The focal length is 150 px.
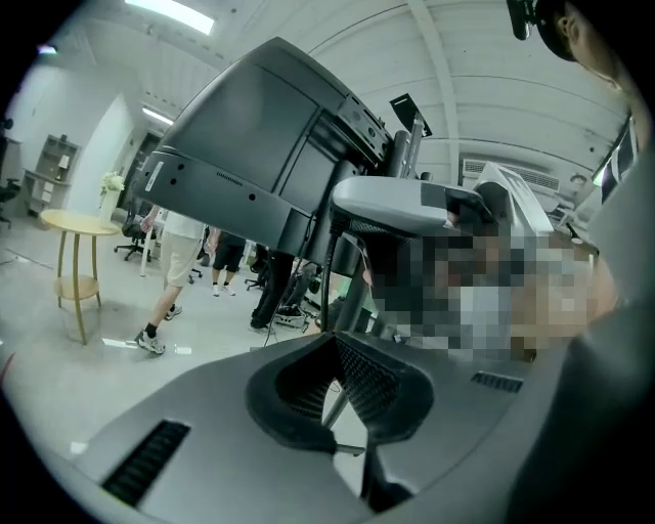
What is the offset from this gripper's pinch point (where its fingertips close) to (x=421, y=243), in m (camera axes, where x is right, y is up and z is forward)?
(0.068, 0.065, 0.006)

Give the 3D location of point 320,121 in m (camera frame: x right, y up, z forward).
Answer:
(-0.023, 0.391, 0.360)

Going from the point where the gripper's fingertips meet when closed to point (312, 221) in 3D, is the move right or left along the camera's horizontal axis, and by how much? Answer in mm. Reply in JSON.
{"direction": "left", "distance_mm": 49}

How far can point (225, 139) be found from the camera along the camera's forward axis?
244 mm

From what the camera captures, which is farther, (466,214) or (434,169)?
(434,169)

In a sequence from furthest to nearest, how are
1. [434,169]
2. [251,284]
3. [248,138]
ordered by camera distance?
[251,284] → [434,169] → [248,138]

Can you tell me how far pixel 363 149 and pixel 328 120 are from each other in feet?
0.486

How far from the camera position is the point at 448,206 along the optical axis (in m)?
0.103

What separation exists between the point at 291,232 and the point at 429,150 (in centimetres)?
224.1

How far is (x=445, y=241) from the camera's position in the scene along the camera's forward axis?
106 millimetres

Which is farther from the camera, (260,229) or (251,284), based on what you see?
(251,284)

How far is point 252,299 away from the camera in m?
2.269

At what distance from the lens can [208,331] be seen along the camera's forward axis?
1.147 meters

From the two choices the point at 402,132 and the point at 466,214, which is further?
the point at 402,132

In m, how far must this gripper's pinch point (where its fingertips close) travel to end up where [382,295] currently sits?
0.048

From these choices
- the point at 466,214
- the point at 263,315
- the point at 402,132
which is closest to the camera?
the point at 466,214

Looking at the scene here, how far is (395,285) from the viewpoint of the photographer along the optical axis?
126mm

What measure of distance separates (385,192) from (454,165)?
2417 mm

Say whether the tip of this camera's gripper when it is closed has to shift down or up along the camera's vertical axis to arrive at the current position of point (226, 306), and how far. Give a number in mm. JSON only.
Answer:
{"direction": "down", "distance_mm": 587}

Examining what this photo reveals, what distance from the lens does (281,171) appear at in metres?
0.326

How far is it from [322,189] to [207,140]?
299 millimetres

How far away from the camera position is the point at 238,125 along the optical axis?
0.252m

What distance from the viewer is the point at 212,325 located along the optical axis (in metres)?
1.246

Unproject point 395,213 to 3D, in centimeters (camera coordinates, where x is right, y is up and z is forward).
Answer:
(4.8, 3.1, 10.3)

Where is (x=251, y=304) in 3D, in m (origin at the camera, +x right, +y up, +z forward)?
(-1.143, -0.703, 2.088)

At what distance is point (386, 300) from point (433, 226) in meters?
0.072

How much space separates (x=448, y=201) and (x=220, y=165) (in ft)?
1.239
